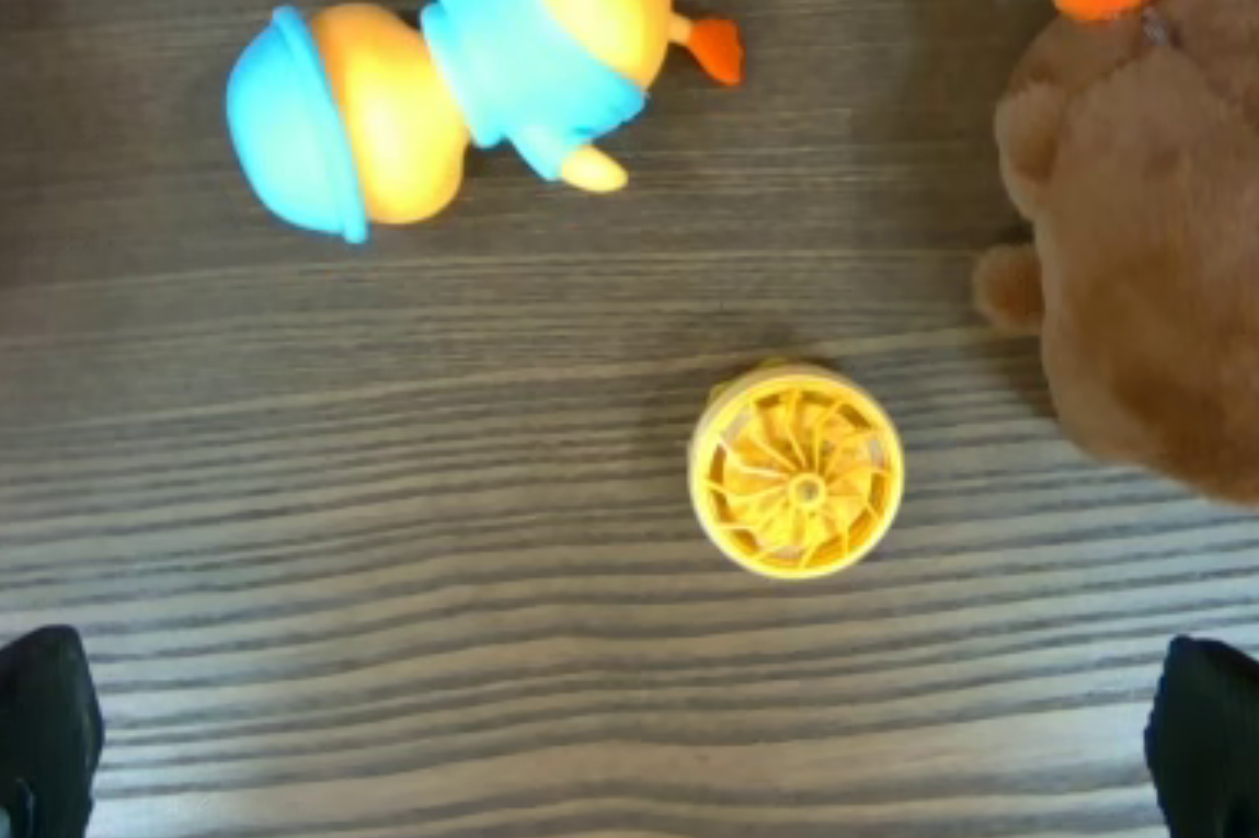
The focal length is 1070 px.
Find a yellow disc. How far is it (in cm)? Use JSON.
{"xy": [797, 455], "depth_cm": 25.1}
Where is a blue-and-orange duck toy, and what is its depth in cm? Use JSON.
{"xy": [359, 96], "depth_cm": 22.6}
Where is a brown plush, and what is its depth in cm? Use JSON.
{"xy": [1257, 290], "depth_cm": 18.9}
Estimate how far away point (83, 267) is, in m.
0.272
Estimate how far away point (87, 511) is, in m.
0.277
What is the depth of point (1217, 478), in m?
0.214
